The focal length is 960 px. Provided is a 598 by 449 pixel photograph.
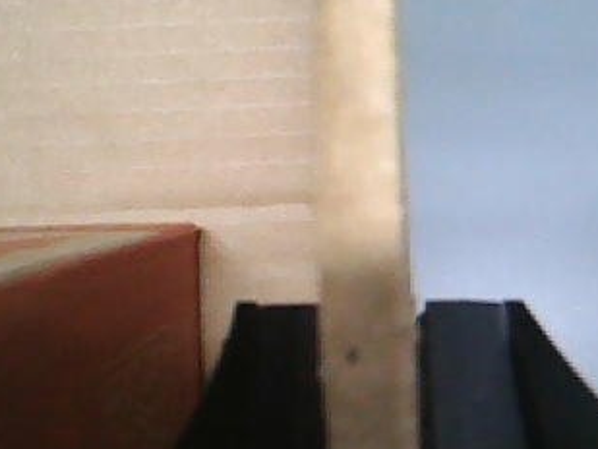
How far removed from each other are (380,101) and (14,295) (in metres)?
0.12

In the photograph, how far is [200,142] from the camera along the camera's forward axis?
0.27 metres

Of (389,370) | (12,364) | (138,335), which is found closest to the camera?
(389,370)

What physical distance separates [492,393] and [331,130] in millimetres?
30

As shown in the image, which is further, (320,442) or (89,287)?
(89,287)

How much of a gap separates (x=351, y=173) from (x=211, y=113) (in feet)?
0.60

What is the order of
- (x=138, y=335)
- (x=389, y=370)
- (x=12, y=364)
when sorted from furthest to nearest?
(x=138, y=335), (x=12, y=364), (x=389, y=370)

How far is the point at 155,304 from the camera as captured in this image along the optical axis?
0.25 meters

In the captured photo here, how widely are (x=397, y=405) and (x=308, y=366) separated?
0.057 ft

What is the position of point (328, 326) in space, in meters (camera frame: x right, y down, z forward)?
(0.003, 0.009, 0.086)

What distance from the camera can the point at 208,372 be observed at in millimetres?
271

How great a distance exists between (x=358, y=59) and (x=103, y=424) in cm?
16.7

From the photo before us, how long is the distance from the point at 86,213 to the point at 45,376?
0.08 m

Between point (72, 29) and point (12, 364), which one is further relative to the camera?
point (72, 29)

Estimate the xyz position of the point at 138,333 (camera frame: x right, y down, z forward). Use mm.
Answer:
(-39, 27, 246)

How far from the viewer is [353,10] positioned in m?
0.09

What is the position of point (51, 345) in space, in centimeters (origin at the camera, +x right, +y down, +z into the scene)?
(-5.0, 2.4, 20.4)

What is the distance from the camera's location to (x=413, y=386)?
0.283 feet

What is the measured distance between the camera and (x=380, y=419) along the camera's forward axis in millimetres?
84

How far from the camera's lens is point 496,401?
0.302 feet

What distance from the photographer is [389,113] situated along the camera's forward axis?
84 mm

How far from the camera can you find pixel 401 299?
0.277 feet
